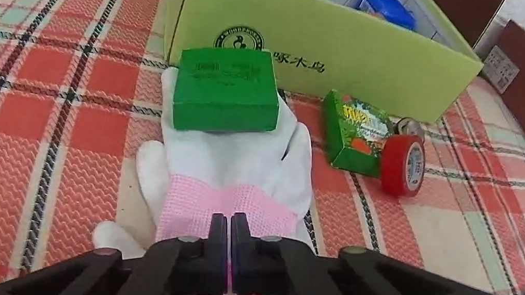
Operator: How much jaw opening does the plain green box seen at x=225, y=89 require?
a: 0.037 metres
b: 0.024 metres
c: 0.059 metres
d: 0.015 metres
Robot: c
Operator: How far into the scene is the lime-green box seen at x=325, y=45, counting from the camera?
a: 0.152 metres
b: 0.277 metres
Robot: b
Operator: How far away does the plain green box seen at x=225, y=89 sit from the point where this was shot?
a: 0.221 metres
b: 0.105 metres
Robot: a
Operator: How far is the lime-green box seen at x=325, y=45 to the plain green box seen at x=225, y=89?
a: 0.166 metres
b: 0.272 metres
c: 0.101 metres
d: 0.062 metres
Robot: c
